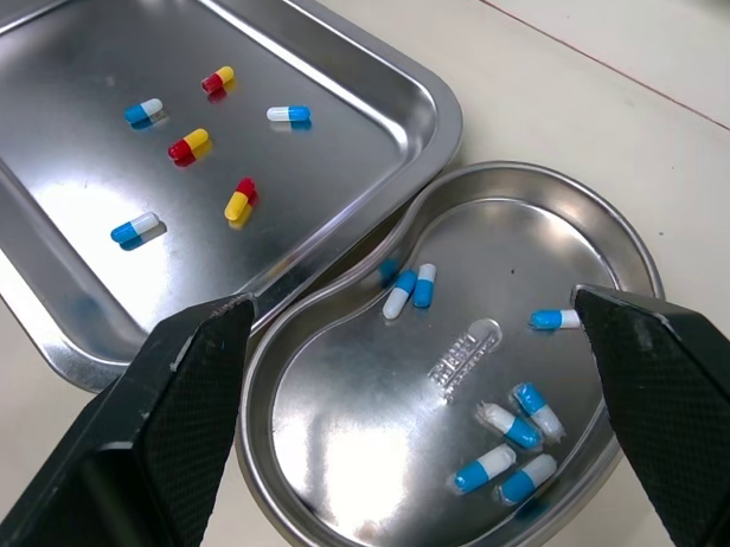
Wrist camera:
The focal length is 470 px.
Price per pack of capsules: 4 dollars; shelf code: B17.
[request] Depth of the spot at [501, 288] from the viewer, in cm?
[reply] 19.6
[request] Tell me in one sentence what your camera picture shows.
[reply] It shows my gripper over shiny metal containers with small two-coloured capsules scattered inside them.
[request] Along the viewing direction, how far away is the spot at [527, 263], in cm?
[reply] 20.0
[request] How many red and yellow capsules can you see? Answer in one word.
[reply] Three
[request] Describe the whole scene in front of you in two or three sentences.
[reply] A rectangular metal tray and a kidney-shaped metal dish sit side by side on a pale surface. The tray holds both blue-white and red-yellow capsules, while the dish holds blue-white capsules and a clear, ridged item. My black gripper fingers reach in from the lower corners.
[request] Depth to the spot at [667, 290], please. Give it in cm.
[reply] 18.8
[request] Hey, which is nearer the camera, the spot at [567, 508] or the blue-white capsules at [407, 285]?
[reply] spot at [567, 508]
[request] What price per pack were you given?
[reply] 4 dollars
